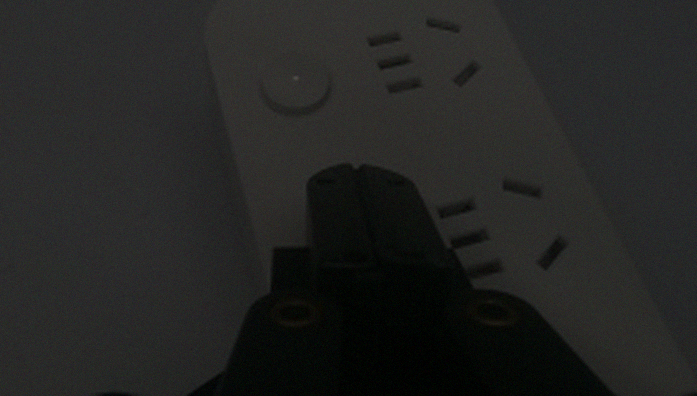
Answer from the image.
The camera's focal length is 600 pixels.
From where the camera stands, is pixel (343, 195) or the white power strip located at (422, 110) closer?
pixel (343, 195)
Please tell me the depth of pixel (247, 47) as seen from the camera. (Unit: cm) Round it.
14
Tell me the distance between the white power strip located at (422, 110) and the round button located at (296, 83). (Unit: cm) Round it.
3
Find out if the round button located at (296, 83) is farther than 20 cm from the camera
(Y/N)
N
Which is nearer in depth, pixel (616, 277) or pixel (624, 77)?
pixel (616, 277)
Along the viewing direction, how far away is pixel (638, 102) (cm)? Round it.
18
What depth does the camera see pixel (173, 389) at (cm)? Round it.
13
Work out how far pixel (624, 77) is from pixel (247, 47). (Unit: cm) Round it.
11
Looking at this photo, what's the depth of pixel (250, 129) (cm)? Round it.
13
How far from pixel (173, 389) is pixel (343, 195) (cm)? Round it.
7
